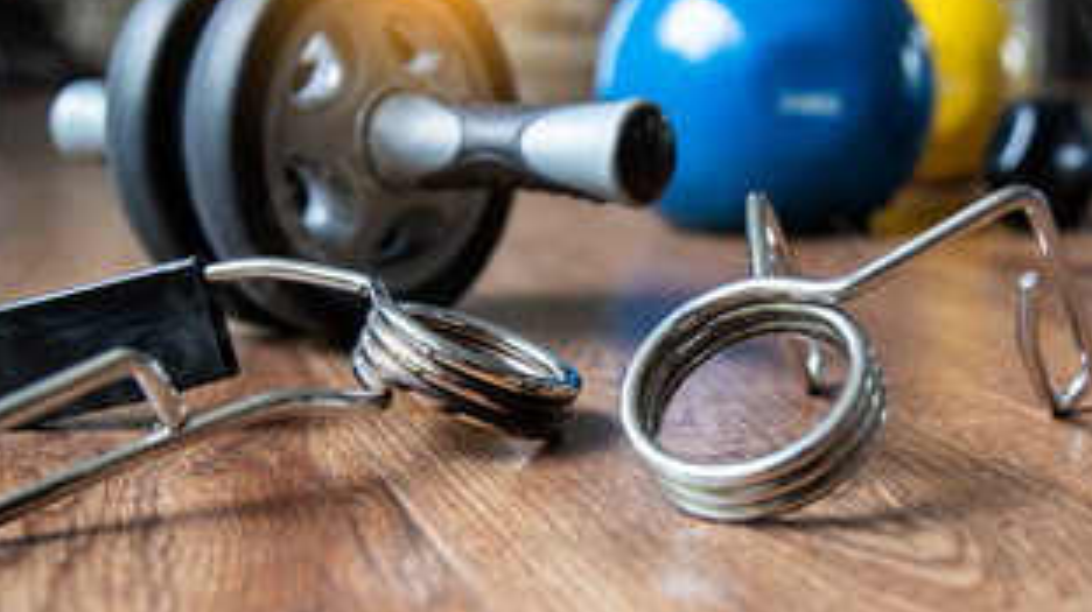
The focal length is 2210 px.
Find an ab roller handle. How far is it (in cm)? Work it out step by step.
Pixel: (470, 145)
Opposite edges: (50, 117), (673, 159)
Size in the image = √((673 - 50)² + (159 - 117)²) = 624 px
Actual size ≈ 20.5 cm
Distance from the camera = focal length × actual size / size in the image = 2210 × 20.5 / 624 = 72.6 cm
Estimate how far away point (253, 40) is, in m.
0.731
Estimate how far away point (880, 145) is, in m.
1.068
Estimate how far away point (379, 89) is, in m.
0.783
